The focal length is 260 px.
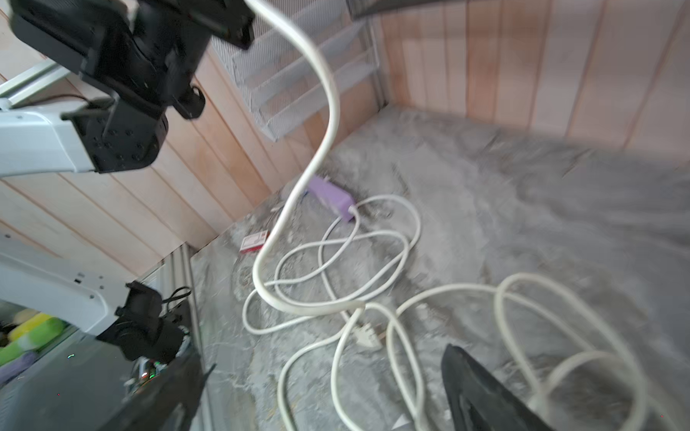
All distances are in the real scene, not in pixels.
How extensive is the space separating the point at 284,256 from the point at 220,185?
12.79 inches

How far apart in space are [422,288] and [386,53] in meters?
0.647

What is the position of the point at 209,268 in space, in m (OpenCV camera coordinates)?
(-0.331, 0.121, 0.604)

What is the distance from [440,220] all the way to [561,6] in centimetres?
34.8

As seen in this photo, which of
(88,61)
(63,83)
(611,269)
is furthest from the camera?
(63,83)

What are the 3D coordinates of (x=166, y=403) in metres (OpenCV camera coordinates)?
(-0.052, 0.050, 0.070)

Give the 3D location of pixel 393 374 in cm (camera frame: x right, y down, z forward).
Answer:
(6.0, 18.8, 33.2)

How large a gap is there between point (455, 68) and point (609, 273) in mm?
477

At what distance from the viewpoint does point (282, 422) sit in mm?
336

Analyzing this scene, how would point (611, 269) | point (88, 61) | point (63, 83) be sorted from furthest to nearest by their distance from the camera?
point (63, 83), point (611, 269), point (88, 61)

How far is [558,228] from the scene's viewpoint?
1.252ft

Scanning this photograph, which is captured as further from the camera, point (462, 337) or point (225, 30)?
point (462, 337)

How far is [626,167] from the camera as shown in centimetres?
40.6

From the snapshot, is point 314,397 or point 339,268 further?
point 339,268

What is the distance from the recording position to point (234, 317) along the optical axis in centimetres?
47.7

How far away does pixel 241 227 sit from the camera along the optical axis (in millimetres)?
668

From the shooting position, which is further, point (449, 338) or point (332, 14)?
point (332, 14)

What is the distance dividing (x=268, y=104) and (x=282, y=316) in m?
0.436

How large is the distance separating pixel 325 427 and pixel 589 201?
45.9 cm

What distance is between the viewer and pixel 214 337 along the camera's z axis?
463 mm

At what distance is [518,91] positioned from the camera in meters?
0.537

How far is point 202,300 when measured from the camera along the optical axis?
1.775 ft

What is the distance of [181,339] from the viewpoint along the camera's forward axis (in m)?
0.445
